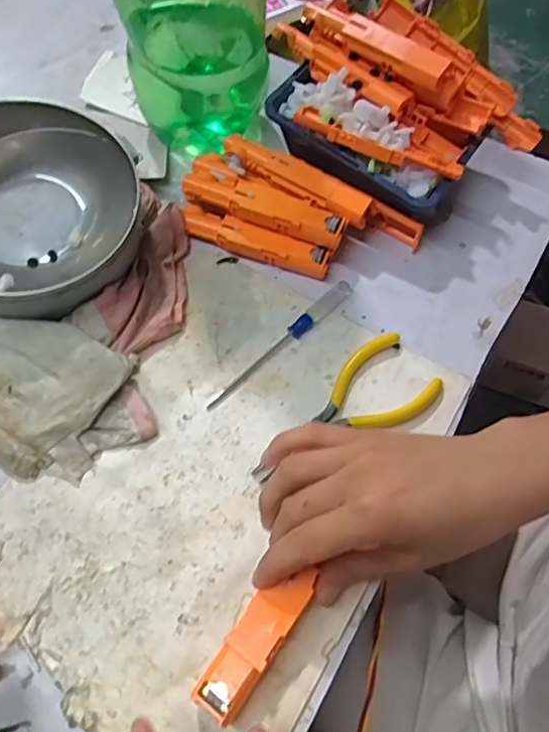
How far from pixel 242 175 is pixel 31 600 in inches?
12.05

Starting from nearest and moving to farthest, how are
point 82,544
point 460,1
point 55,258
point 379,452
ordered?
point 379,452, point 82,544, point 55,258, point 460,1

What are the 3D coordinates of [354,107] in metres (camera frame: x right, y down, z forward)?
(0.054, -0.177, 0.390)

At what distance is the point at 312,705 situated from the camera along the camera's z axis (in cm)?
29.7

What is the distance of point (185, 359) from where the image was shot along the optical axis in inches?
15.22

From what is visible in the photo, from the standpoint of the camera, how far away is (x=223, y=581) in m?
0.325

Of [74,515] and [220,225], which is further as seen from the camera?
[220,225]

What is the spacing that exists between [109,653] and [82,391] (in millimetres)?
145

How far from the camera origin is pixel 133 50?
41.0cm

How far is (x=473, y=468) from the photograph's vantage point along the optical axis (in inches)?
10.94

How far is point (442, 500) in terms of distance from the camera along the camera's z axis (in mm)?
266

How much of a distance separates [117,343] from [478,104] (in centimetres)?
29.4

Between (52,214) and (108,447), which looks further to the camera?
(52,214)

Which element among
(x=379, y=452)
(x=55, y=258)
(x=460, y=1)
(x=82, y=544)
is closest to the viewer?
(x=379, y=452)

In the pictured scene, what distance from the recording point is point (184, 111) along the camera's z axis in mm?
435

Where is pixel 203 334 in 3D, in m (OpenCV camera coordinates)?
(-0.048, -0.021, 0.394)

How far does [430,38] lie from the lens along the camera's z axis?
403mm

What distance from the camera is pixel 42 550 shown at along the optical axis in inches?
13.20

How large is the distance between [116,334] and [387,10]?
29.8 cm

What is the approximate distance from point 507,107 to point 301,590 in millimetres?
346

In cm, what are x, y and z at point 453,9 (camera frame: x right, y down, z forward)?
(16.7, -33.3, 52.9)

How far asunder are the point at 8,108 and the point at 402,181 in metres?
0.268

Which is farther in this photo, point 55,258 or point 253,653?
point 55,258
